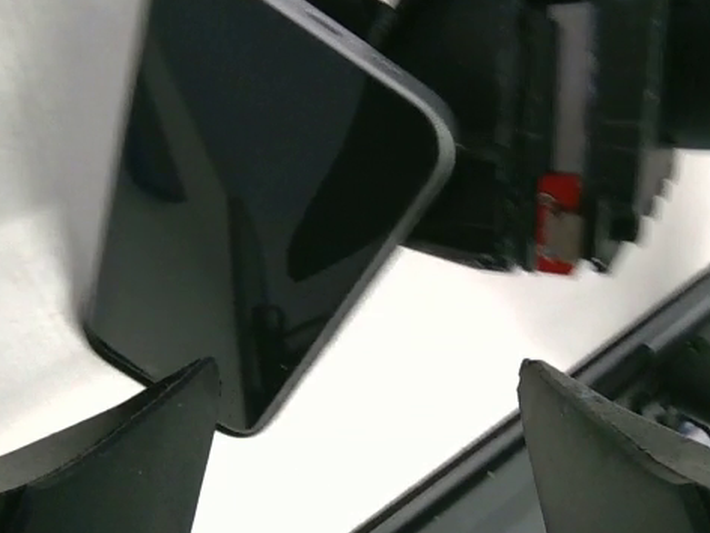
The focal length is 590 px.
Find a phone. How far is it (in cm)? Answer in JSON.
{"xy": [283, 158], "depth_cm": 14.5}
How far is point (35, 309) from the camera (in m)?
0.196
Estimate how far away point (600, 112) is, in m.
0.099
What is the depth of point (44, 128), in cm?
18.0
